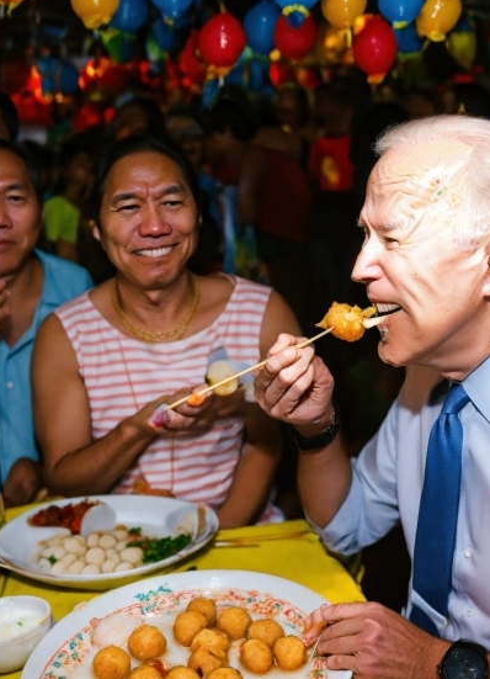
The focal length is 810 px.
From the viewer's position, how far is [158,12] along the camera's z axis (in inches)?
326

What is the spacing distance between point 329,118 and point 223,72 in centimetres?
291

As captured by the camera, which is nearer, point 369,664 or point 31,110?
point 369,664

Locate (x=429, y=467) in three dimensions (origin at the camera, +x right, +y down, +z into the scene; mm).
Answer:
(468, 326, 2050)

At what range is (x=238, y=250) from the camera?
7.95 metres

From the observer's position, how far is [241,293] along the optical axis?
3233mm

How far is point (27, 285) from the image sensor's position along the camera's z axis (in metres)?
3.56

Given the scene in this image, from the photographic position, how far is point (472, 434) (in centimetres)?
200

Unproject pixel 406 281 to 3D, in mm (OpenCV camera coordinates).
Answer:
(365, -131, 1810)

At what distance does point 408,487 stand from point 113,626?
0.86 m

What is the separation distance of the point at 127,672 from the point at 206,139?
6304 mm

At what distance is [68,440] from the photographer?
9.89 feet

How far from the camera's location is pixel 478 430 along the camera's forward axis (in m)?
1.99

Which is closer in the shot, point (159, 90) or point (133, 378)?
point (133, 378)

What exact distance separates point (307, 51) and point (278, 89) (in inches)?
208

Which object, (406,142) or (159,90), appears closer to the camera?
(406,142)

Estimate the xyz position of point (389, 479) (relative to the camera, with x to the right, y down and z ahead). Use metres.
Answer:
(0.43, 0.42, 2.41)

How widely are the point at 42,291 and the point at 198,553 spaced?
162 centimetres

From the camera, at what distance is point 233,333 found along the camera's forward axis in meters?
3.16

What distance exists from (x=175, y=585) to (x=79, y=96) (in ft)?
33.5

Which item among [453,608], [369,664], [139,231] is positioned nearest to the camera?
[369,664]

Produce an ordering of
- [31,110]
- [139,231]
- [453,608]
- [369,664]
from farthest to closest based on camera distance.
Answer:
1. [31,110]
2. [139,231]
3. [453,608]
4. [369,664]

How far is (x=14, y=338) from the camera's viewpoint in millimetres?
3489
